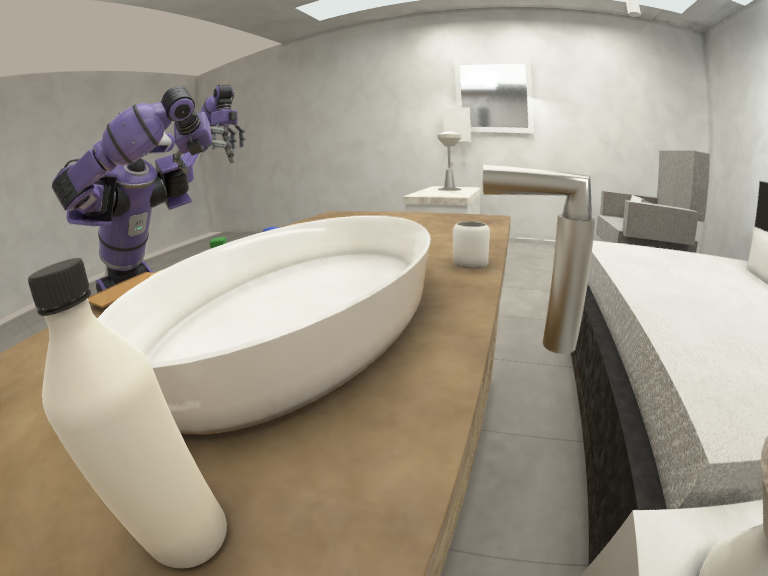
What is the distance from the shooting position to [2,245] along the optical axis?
8.581 feet

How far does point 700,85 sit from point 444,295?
526.0cm

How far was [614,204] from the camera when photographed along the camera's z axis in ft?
10.39

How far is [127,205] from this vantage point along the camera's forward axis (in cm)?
100.0

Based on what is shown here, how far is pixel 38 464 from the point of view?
219 mm

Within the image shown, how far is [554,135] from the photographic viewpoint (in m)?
3.81

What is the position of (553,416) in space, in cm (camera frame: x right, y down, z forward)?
(78.4, 59.4, 141.7)

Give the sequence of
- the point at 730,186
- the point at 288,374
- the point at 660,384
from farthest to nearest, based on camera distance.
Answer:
the point at 730,186, the point at 660,384, the point at 288,374

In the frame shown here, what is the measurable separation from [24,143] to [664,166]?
7.85 metres

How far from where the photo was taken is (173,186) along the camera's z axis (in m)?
1.17

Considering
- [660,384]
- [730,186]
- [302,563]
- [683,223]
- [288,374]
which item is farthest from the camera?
[730,186]

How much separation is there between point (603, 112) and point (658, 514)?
459.5 centimetres

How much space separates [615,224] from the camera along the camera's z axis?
280.1 centimetres

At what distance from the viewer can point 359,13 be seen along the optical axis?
3.73m

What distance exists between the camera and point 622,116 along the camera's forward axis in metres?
3.35

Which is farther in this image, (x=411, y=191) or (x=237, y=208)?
(x=237, y=208)

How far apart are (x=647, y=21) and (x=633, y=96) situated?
3.867 ft

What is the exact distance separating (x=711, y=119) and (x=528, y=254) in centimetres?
335.5

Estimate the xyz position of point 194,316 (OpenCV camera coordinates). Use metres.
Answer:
(-0.343, 0.052, 0.571)

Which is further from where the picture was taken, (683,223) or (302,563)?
(683,223)

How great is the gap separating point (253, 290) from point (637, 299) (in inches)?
54.42

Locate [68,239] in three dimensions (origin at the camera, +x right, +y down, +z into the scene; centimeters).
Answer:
(-464.0, -71.3, 364.5)

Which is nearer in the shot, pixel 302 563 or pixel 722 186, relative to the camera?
pixel 302 563
